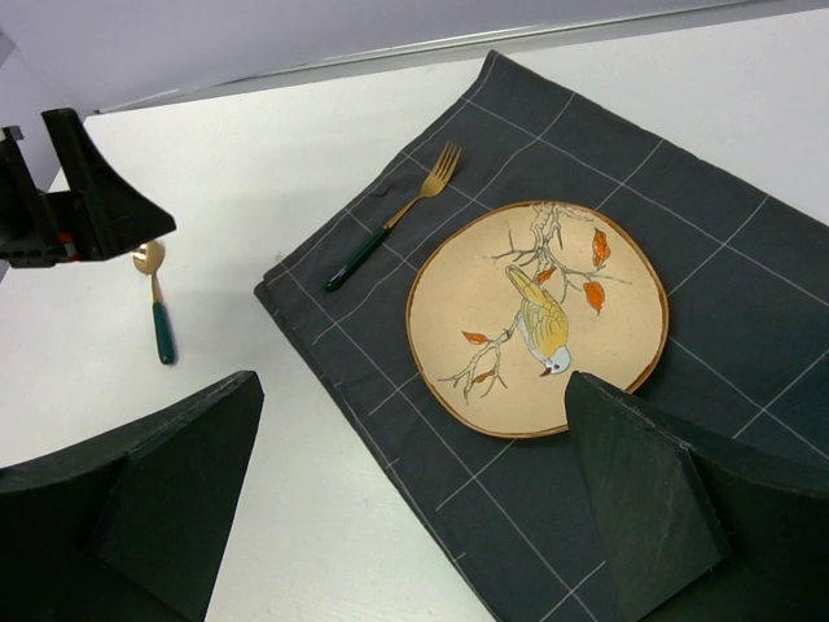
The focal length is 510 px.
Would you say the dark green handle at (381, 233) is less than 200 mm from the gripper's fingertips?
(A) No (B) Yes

(A) No

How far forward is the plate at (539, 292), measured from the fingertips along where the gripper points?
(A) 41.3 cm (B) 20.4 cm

(B) 20.4 cm

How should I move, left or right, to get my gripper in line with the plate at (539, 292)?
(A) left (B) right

(B) right

